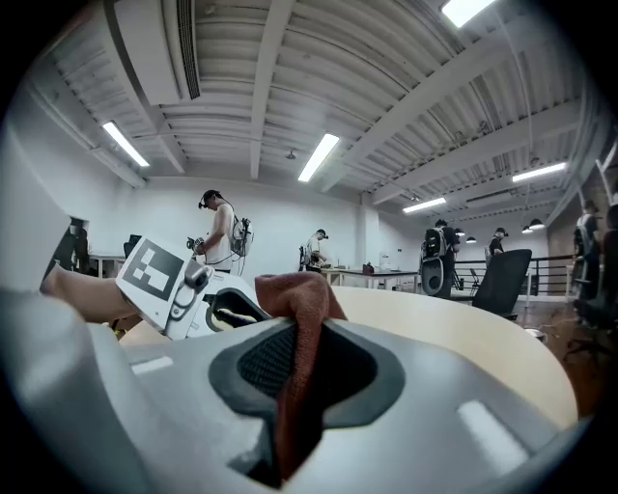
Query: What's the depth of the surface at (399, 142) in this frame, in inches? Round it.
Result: 81 in
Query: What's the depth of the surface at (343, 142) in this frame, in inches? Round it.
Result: 91 in
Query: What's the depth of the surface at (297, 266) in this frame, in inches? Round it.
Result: 138 in
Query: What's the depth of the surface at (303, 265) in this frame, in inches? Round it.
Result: 120 in
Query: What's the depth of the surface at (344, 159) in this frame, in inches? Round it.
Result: 105 in
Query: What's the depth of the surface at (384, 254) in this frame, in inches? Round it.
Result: 175 in
